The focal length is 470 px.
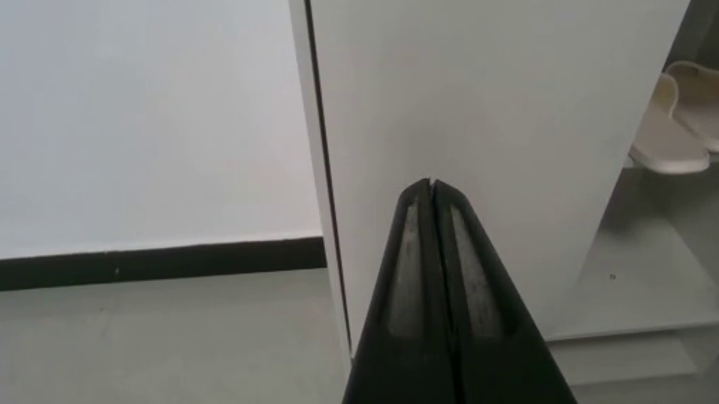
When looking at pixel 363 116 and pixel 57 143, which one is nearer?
pixel 363 116

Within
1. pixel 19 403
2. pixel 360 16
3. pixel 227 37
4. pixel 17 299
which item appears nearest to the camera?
pixel 360 16

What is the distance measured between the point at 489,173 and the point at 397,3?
17.1 cm

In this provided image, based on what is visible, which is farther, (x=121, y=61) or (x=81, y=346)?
(x=81, y=346)

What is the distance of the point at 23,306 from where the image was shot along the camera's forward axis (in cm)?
88.5

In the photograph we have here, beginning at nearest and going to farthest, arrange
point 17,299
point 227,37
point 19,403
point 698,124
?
point 698,124 → point 227,37 → point 19,403 → point 17,299

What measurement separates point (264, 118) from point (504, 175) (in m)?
0.41

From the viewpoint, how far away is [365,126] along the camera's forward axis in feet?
1.21

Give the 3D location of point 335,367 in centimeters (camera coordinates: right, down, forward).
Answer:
(-3.9, 27.4, 75.8)

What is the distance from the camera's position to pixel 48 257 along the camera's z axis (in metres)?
0.87

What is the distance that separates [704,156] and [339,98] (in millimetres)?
400

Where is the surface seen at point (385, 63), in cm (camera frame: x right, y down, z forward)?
(1.9, -9.9, 33.5)

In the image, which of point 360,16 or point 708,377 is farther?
point 708,377

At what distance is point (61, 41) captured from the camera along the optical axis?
63.3 centimetres

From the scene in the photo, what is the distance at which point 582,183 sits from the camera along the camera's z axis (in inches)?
16.59

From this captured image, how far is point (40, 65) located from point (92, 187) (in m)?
0.20

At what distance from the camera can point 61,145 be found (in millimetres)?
731

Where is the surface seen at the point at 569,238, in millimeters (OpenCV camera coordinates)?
(221, 39, 470)

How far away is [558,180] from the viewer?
41.9 centimetres

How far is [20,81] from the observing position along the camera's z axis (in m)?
0.67

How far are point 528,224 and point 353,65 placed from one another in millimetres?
241

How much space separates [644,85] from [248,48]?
0.48m

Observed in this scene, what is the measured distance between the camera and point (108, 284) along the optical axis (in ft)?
2.98
